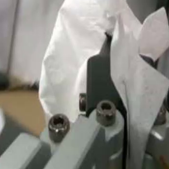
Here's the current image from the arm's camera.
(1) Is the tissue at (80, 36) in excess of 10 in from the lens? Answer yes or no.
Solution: No
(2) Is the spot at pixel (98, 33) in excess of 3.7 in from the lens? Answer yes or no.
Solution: Yes
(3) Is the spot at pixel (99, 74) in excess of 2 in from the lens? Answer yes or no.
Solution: Yes
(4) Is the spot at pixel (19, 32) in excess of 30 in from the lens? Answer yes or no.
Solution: Yes
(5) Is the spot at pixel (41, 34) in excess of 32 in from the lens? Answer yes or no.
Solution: Yes
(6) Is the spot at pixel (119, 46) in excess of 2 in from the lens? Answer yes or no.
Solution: Yes
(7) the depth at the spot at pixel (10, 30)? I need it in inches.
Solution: 43.5
